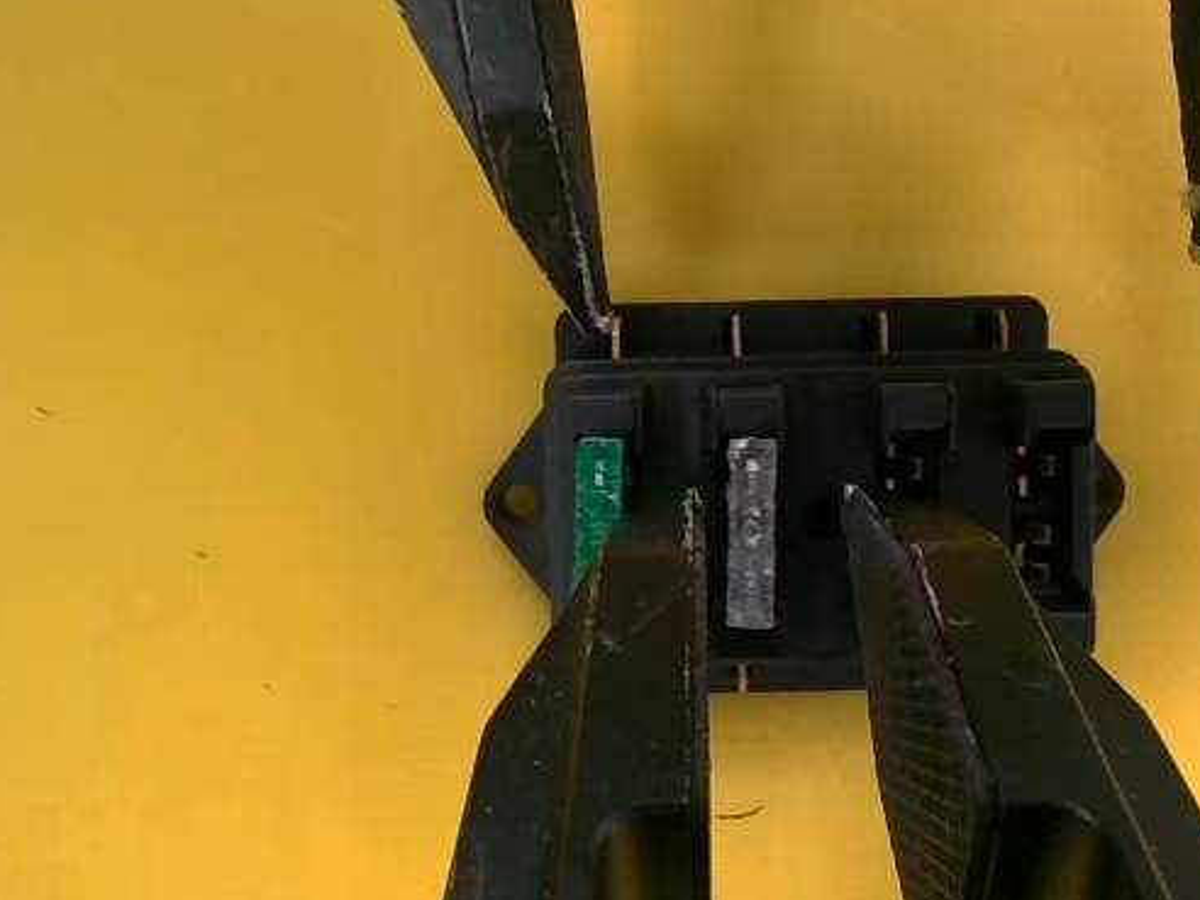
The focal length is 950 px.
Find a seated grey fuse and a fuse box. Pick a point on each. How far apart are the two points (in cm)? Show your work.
Seated grey fuse: at (750, 530), depth ≈ 11.2 cm
Fuse box: at (884, 362), depth ≈ 11.9 cm
Offset in the image plane ≈ 2.7 cm
Depth offset = 11.9 - 11.2 = 0.7 cm
Distance = √(offset in the image plane² + depth offset²) = √(2.7² + 0.7²) = 2.8 cm
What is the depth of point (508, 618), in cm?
12.4
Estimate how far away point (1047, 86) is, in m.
0.14
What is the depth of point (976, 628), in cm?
6.9
